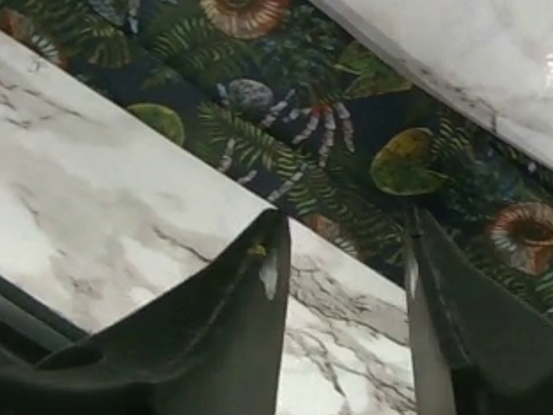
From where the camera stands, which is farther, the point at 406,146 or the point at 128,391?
the point at 406,146

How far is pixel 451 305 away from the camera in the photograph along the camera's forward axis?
0.090 meters

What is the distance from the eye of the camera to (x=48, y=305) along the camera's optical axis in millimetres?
254

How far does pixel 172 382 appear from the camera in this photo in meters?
0.066

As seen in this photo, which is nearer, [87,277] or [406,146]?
[406,146]

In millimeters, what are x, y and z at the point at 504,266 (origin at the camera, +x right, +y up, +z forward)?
(59, -16, 178)

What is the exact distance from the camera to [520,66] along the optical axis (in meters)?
0.152

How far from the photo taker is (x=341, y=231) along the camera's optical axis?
189mm

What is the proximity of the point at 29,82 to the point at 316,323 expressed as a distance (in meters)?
0.109

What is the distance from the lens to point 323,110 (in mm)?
164

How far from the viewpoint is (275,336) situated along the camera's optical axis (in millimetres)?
122

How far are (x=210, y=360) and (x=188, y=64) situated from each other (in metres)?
0.104

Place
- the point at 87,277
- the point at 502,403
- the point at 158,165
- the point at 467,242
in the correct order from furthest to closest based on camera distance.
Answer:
the point at 87,277 → the point at 158,165 → the point at 467,242 → the point at 502,403

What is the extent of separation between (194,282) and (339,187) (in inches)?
3.15

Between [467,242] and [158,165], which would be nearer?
[467,242]

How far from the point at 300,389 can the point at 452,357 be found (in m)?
0.179

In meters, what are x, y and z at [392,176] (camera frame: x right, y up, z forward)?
(0.029, 0.008, 0.170)

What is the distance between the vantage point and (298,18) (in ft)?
0.506

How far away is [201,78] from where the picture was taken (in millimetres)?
169

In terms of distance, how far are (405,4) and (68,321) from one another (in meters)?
0.169

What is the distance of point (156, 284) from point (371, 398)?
0.080m

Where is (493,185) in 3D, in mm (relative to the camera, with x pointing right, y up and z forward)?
(53, 5, 166)

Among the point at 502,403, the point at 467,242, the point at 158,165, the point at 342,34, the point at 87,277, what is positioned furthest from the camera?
the point at 87,277
